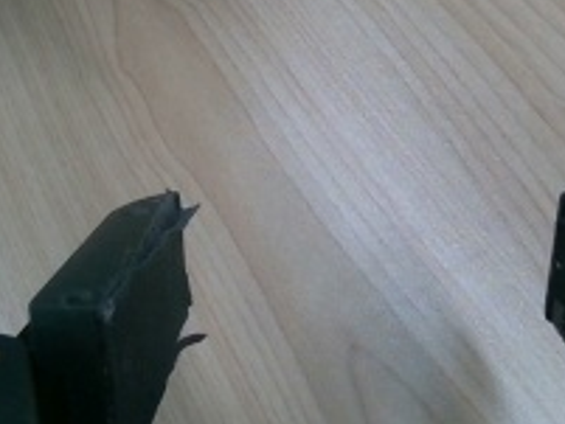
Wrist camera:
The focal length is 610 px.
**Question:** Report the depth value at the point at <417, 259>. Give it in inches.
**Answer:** 6in

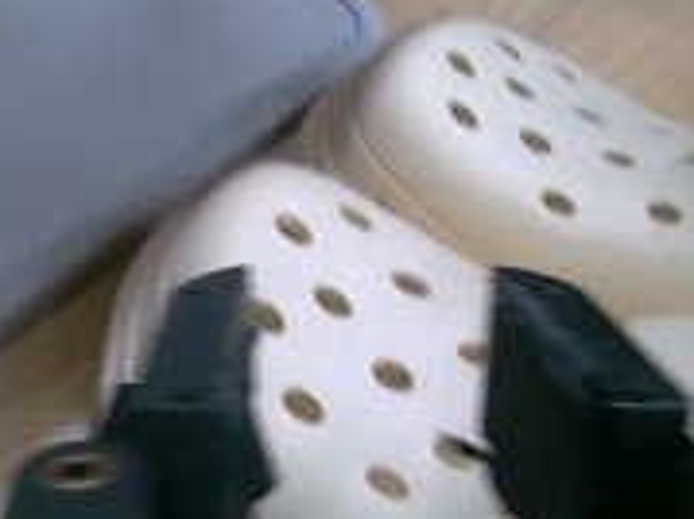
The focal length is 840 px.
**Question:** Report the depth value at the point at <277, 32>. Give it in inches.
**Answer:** 12in

